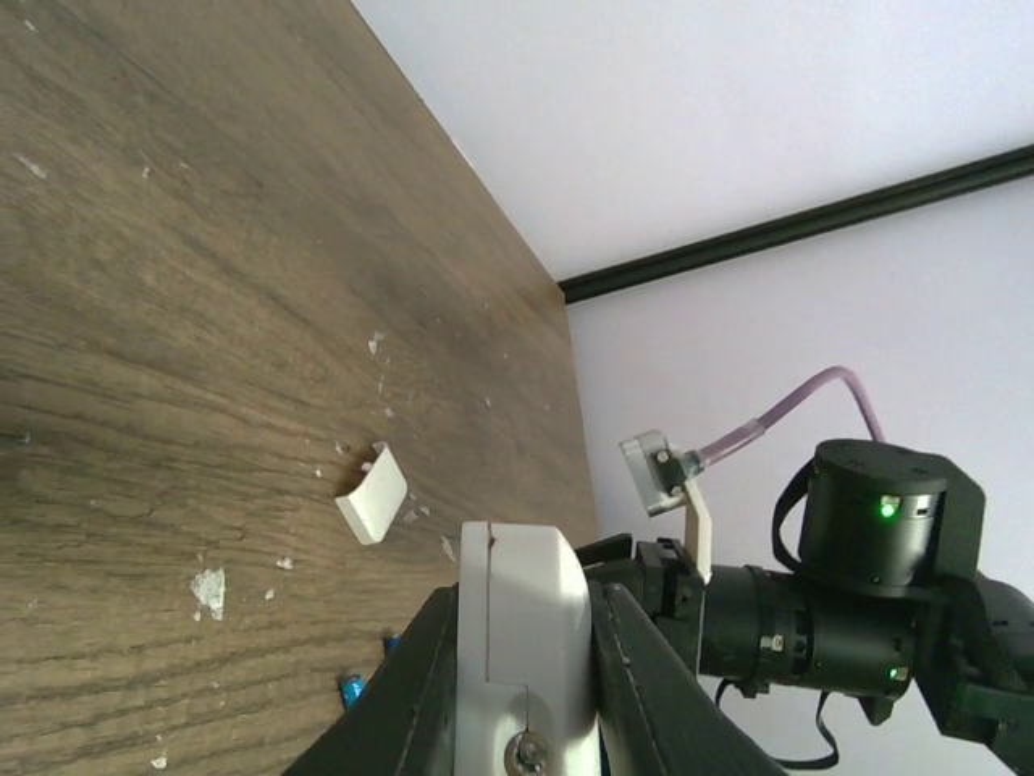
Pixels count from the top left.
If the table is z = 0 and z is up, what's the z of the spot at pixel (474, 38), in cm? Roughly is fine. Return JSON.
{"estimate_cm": 6}
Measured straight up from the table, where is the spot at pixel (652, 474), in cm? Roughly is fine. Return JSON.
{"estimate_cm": 16}
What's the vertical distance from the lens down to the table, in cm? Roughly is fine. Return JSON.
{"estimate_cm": 21}
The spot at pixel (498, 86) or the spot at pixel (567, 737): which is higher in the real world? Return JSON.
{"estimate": "spot at pixel (567, 737)"}
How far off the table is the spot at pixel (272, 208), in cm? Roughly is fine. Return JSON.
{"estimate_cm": 0}
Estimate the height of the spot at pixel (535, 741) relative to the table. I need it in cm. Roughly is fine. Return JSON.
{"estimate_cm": 17}
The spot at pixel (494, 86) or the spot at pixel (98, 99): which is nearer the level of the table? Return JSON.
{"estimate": "spot at pixel (98, 99)"}
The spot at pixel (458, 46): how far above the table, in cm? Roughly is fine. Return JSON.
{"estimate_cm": 4}
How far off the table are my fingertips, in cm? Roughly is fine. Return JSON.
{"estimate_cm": 17}
